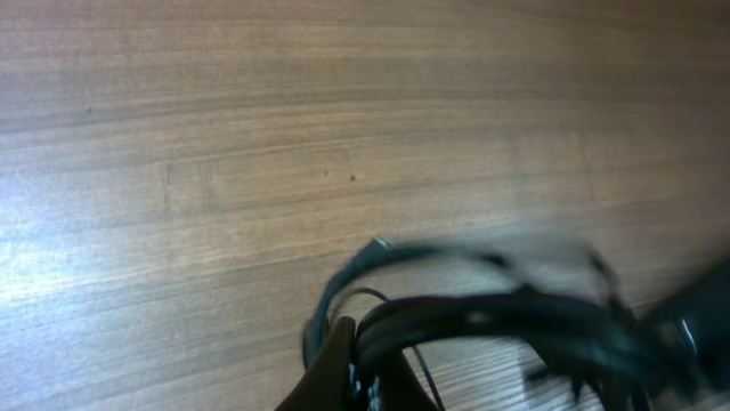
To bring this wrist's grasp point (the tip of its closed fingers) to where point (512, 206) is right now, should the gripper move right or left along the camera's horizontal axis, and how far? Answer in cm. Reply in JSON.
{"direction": "right", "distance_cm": 17.0}

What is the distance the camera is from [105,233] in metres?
0.308

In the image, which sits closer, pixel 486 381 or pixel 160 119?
pixel 160 119

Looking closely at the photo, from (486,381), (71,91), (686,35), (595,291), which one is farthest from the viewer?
(686,35)

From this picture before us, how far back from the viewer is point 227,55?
0.368 metres

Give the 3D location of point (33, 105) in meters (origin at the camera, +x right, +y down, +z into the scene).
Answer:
(-0.284, -0.086, 0.313)

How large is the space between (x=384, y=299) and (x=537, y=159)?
257 mm

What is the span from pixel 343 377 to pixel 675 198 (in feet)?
2.004

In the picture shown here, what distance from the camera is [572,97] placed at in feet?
1.589

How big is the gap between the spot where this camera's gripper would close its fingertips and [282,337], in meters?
0.259

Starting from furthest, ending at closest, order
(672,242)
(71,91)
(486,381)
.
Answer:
(672,242), (486,381), (71,91)

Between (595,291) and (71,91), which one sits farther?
(595,291)

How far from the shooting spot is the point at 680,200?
0.501 metres

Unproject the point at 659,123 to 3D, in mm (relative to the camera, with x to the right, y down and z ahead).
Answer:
(419, -118, 522)

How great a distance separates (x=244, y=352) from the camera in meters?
0.318

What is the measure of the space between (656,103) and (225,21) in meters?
0.584

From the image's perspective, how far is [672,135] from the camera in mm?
523

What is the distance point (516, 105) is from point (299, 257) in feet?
1.053

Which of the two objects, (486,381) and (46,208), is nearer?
(46,208)

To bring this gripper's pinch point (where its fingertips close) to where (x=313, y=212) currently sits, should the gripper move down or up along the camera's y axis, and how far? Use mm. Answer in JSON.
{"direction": "up", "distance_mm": 27}

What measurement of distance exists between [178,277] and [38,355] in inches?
4.31

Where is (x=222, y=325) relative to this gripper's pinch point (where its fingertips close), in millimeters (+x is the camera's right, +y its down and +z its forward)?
(-122, 69, 223)

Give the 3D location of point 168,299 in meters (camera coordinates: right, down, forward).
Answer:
(-0.167, 0.079, 0.311)

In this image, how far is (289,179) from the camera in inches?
14.18

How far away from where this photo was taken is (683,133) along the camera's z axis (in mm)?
531

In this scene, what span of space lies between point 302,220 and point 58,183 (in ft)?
0.674

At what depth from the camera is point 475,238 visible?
0.403m
